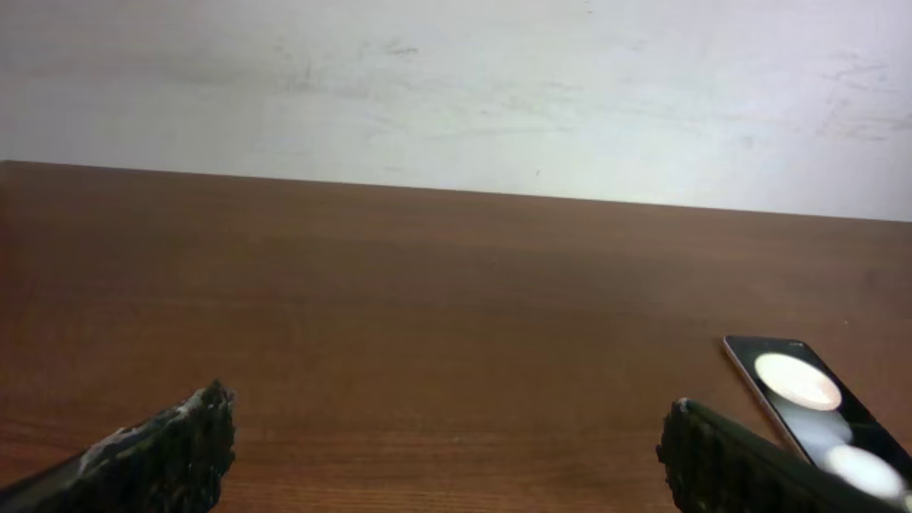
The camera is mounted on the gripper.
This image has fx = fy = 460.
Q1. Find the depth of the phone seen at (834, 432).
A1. about 0.311 m

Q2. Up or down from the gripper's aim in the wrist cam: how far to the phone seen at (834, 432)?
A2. 0.171 m down

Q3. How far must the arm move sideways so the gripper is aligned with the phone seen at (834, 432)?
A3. 0.257 m right

